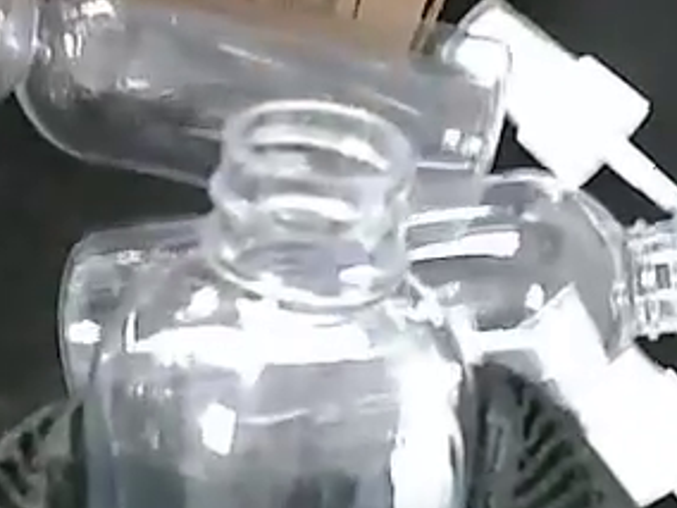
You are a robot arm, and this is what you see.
Please report the distance between the lens and point x=15, y=222.
A. 0.22m
B. 0.95m
C. 0.46m
Answer: A.
Find the distance between point x=27, y=215 and the camera.
A. 0.22m
B. 0.40m
Answer: A.
Check whether point x=296, y=292 lies at a greater depth than point x=34, y=91.
A. Yes
B. No
Answer: B.
Can you estimate how far point x=34, y=91 is from point x=53, y=270?
A. 0.04m
B. 0.06m
Answer: A.
Report the depth value at point x=94, y=230.
A. 0.22m
B. 0.47m
Answer: A.
What is the depth value of point x=53, y=270?
A. 0.22m
B. 0.34m
Answer: A.
